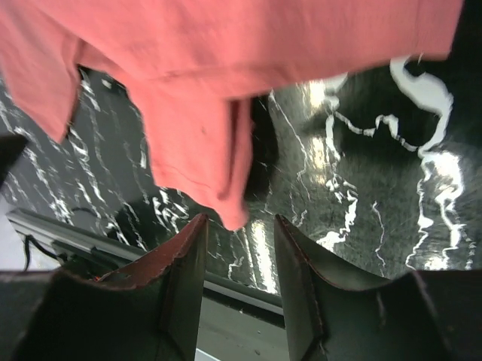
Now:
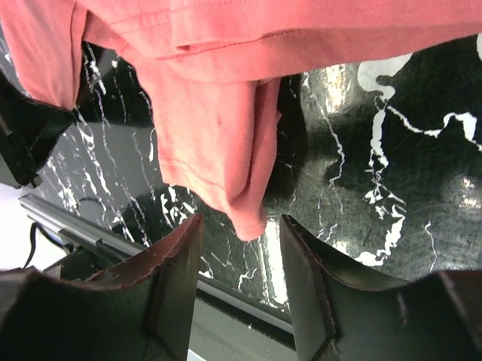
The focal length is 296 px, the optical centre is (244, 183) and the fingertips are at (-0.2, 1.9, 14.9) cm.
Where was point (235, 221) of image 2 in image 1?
[222, 215]
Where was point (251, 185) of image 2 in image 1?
[234, 183]
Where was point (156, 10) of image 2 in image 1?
[145, 42]
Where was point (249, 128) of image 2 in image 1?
[229, 136]
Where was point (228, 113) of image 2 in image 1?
[210, 124]
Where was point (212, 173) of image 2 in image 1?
[199, 175]
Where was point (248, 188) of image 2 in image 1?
[232, 186]
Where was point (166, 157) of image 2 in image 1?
[158, 163]
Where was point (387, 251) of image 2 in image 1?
[347, 229]
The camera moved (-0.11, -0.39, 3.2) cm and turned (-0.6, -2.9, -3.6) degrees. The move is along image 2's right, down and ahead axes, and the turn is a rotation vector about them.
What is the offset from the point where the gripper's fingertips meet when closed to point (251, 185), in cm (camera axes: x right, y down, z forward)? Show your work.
Same point in image 1: (234, 183)
Lens distortion: small
Without the rotation = (234, 183) rotated by (0.6, 2.9, 3.6) degrees = (249, 180)
Parallax in y = 180 - 185 = -5 px, too small to triangulate
Depth by eye: about 14.7 cm
Right of the camera = (x - centre x) * depth / focal length = (251 - 244) * 14.7 / 296 = 0.3 cm
Down from the camera = (y - centre y) * depth / focal length = (185 - 183) * 14.7 / 296 = 0.1 cm
Offset = (right, down, depth) - fingertips = (0.3, 0.1, 14.7) - (-0.2, 1.9, 14.9) = (0.5, -1.8, -0.2) cm
Between the fingers? maybe
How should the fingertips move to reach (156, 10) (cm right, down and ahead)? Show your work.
Same point in image 1: (145, 42)
Lens distortion: small
Without the rotation = (145, 42) rotated by (0.6, 2.9, 3.6) degrees = (170, 35)
Parallax in y = 35 - 10 = 25 px
Pixels from centre = 35 - 183 = -148 px
Depth = (focal length * move down - pixels from centre * move ahead) / parallax = (296 * (-0.39) - (-148) * 3.2) / 25 = (-115.44 - (-473.6)) / 25 = 358.16 / 25 = 14.3 cm
Right of the camera = (x - centre x) * depth / focal length = (156 - 244) * 14.3 / 296 = -4.3 cm
Down from the camera = (y - centre y) * depth / focal length = (10 - 183) * 14.3 / 296 = -8.4 cm
Offset = (right, down, depth) - fingertips = (-4.3, -8.4, 14.3) - (-0.2, 1.9, 14.9) = (-4.1, -10.3, -0.6) cm
Between the fingers? no
